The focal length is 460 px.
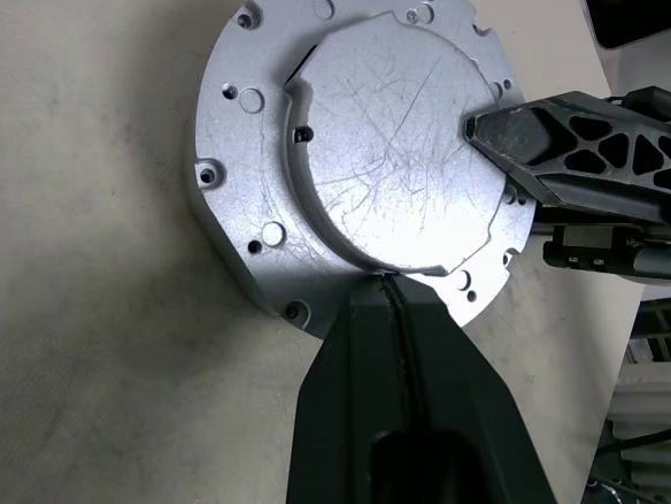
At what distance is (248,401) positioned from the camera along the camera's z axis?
12.6cm

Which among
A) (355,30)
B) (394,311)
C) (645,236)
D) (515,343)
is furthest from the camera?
(515,343)

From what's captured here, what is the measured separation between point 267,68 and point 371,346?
0.066 metres

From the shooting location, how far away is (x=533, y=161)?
12.0 cm

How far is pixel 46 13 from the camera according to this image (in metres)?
0.107

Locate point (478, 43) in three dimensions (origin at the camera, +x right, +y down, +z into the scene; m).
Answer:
(0.040, -0.059, 0.126)

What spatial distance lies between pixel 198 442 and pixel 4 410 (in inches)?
1.72

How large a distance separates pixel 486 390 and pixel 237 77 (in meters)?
0.078

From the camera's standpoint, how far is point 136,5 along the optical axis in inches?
4.91

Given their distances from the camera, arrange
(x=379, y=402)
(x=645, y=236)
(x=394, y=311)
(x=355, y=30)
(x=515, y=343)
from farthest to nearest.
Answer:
1. (x=515, y=343)
2. (x=645, y=236)
3. (x=355, y=30)
4. (x=394, y=311)
5. (x=379, y=402)

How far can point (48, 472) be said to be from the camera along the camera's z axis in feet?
0.301

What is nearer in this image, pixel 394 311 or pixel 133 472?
pixel 394 311

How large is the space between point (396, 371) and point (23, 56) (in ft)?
0.356

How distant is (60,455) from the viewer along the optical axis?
9.4cm

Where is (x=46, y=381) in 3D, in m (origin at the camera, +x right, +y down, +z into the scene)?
(-0.061, 0.027, 0.094)

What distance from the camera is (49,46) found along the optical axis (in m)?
0.106

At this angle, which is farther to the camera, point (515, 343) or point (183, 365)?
point (515, 343)

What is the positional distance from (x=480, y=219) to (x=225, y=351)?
77 mm

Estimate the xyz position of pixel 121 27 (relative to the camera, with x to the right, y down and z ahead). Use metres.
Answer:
(-0.058, -0.061, 0.120)

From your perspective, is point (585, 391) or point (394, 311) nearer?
point (394, 311)

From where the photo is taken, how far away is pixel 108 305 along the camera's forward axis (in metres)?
0.106

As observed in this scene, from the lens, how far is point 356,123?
0.101 m

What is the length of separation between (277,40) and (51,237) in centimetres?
6.7
